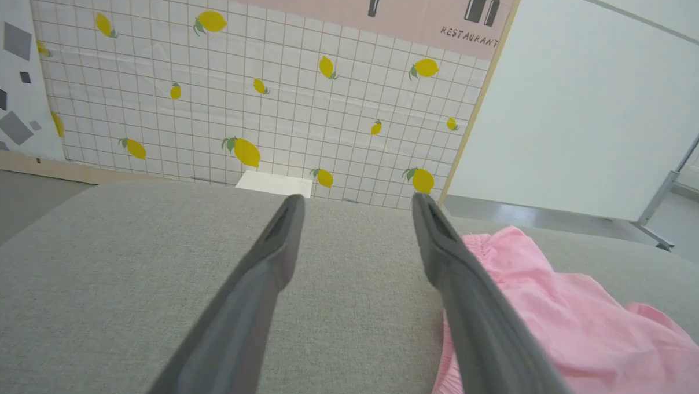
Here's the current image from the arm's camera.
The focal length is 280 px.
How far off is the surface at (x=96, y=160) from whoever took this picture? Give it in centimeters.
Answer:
87.6 centimetres
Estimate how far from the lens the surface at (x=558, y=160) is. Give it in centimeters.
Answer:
117.4 centimetres
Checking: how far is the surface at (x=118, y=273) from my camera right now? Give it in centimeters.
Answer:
25.4 centimetres
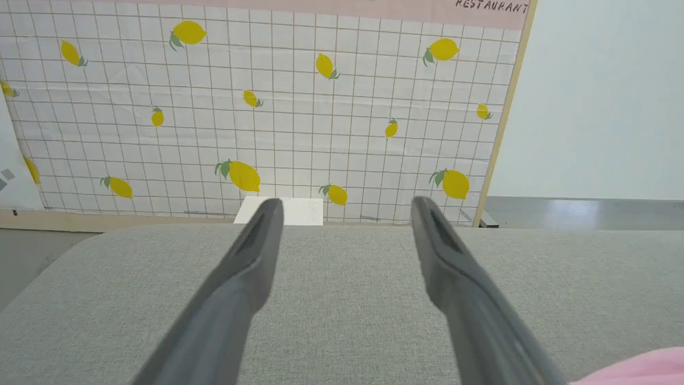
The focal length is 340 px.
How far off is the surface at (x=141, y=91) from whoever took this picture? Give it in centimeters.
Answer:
79.2 centimetres
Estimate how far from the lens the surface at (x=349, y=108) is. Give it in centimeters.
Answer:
84.6 centimetres
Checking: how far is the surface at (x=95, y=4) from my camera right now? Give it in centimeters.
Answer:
69.7 centimetres
